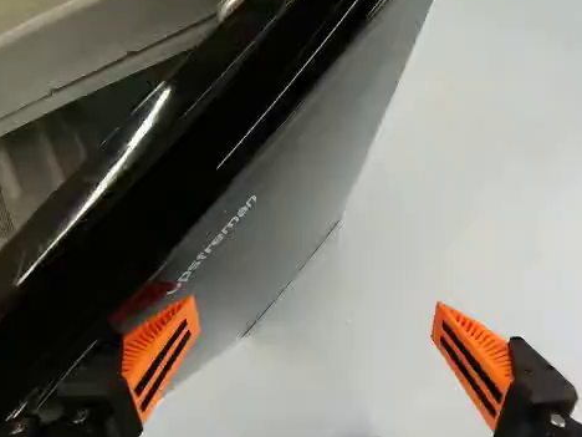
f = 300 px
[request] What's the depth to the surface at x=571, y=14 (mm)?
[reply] 1027 mm
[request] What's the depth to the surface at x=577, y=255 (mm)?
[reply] 837 mm
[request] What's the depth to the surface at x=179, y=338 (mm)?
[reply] 160 mm
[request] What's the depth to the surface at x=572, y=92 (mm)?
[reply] 959 mm
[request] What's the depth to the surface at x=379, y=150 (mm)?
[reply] 972 mm
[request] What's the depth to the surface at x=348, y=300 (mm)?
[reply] 856 mm
